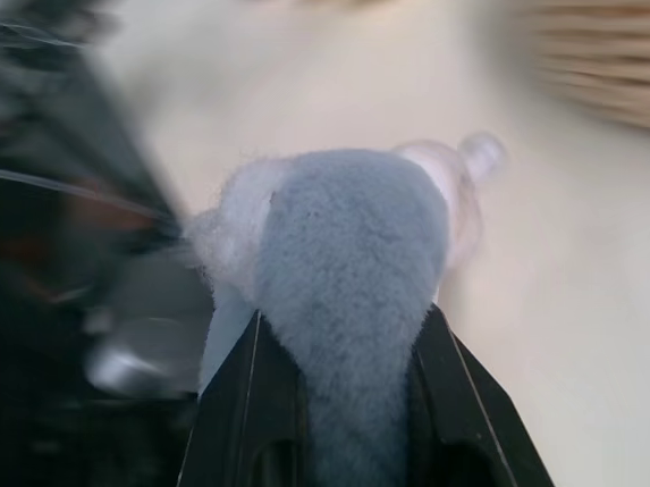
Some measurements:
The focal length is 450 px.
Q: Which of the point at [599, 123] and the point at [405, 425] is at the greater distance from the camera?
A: the point at [599, 123]
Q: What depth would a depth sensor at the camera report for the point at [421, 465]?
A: 6.0 centimetres
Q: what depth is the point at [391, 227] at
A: 7.1 centimetres
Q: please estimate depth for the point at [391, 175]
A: 7.8 centimetres
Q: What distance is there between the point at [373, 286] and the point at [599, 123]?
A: 17.9 centimetres
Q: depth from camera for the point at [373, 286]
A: 6.6 centimetres
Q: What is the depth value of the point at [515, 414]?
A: 6.1 centimetres
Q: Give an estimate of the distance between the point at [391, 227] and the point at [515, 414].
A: 3.2 centimetres
